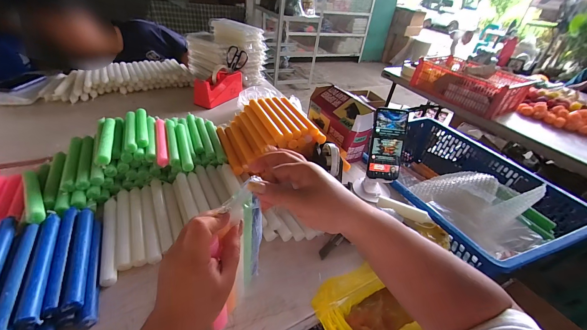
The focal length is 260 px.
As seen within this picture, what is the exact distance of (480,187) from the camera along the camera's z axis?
731mm

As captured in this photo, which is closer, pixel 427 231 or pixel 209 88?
pixel 427 231

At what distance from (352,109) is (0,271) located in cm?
76.8

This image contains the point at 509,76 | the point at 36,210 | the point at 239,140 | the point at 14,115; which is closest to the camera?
the point at 36,210

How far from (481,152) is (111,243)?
1044mm

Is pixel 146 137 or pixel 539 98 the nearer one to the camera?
pixel 146 137

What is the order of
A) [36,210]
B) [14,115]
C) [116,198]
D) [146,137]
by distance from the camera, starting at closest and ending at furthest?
[36,210]
[116,198]
[146,137]
[14,115]

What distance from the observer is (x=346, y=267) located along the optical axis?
0.478m

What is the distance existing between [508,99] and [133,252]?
5.288 feet

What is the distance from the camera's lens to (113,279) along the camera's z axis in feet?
1.353

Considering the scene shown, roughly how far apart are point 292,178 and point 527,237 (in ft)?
2.273

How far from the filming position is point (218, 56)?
42.22 inches

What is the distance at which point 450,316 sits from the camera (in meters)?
0.278

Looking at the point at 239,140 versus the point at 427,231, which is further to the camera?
the point at 239,140

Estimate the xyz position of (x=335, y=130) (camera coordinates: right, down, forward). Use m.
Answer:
(0.122, -0.101, 0.763)

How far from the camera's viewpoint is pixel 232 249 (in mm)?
270

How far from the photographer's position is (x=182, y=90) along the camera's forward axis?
1.098m

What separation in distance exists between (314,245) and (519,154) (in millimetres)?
2332

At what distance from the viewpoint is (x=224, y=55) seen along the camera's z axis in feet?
3.440

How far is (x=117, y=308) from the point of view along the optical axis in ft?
1.295

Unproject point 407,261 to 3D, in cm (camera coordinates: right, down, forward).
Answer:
(12.4, 10.6, 28.5)

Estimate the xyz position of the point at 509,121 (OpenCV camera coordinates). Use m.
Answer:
(1.163, -0.233, 1.402)

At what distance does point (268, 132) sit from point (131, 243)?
35.3cm
